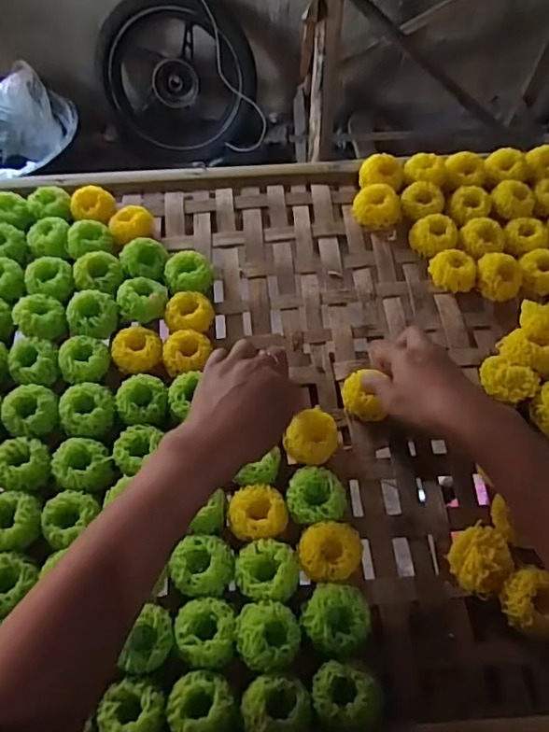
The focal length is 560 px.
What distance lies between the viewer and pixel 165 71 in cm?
197.8

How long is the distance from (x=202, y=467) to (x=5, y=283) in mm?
344

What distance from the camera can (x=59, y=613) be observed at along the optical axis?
13.38 inches

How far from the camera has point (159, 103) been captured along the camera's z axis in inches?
80.18

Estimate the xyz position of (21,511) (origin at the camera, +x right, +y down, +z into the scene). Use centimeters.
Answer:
(-21.3, 12.2, 47.4)

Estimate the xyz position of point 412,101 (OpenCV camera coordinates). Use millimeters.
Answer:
(535, -1027, 2191)

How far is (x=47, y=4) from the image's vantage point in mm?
1882

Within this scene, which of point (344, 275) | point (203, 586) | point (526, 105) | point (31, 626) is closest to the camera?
point (31, 626)

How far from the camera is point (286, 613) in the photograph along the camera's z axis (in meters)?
0.44

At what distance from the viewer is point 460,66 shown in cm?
205.7

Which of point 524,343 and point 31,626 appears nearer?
point 31,626

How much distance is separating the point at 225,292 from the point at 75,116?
1719mm

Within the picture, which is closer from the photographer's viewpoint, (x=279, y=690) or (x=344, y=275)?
(x=279, y=690)

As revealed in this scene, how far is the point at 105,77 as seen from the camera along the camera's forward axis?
200.0 cm

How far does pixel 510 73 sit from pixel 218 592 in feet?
7.36

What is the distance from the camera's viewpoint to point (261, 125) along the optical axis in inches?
79.81

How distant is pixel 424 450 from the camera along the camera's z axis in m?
0.53

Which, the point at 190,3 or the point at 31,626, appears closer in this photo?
the point at 31,626

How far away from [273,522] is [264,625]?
8.1 centimetres

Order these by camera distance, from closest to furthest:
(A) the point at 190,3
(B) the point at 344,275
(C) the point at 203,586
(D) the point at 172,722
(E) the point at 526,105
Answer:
(D) the point at 172,722 < (C) the point at 203,586 < (B) the point at 344,275 < (A) the point at 190,3 < (E) the point at 526,105

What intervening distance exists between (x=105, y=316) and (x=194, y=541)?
249 millimetres

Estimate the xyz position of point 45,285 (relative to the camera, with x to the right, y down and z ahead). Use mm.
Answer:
(-240, -84, 590)

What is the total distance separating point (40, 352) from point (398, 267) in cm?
38.8
